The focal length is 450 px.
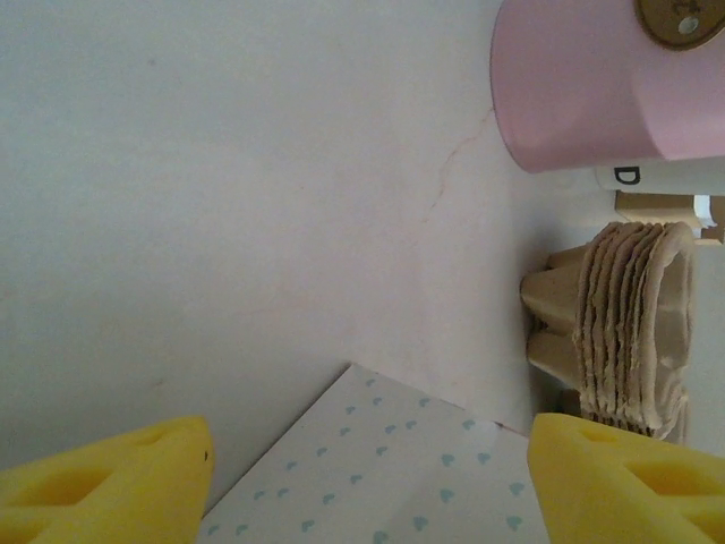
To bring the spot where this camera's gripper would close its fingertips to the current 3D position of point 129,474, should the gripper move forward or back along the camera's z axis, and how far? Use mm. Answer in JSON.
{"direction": "back", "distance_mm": 26}

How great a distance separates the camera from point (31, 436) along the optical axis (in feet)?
0.331

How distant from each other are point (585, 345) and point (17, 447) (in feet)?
0.765

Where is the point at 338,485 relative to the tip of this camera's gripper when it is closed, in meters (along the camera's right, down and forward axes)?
(-0.008, 0.023, 0.026)

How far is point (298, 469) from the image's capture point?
0.131m

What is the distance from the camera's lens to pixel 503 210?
9.87 inches

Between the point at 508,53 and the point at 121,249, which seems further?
the point at 508,53

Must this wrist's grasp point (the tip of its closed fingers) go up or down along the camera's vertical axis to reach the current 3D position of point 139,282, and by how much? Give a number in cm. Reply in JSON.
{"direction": "up", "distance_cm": 3.2}

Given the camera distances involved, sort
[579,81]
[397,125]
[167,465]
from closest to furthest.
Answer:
[167,465] < [397,125] < [579,81]

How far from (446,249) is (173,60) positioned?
5.48 inches

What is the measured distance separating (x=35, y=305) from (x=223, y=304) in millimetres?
46

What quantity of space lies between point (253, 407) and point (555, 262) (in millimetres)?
225

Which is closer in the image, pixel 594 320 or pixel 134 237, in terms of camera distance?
pixel 134 237

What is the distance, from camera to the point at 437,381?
0.216 meters

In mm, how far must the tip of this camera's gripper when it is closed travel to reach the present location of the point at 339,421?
52

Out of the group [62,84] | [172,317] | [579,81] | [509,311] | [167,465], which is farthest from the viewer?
[509,311]

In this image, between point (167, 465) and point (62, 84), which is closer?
point (167, 465)

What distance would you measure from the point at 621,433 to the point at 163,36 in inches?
5.45

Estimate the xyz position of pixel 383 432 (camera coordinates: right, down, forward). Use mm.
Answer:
(6, 47, 130)

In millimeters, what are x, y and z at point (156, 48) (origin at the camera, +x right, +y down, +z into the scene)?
(-54, -58, 115)

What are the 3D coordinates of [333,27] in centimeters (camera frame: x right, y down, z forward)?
(-1.0, -8.6, 15.5)

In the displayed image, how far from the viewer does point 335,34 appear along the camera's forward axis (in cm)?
15.7

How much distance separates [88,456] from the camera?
0.240 feet

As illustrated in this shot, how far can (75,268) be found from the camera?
10.5 centimetres

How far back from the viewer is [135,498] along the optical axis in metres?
0.065

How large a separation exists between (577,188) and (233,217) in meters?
0.280

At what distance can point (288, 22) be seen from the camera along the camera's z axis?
0.142 m
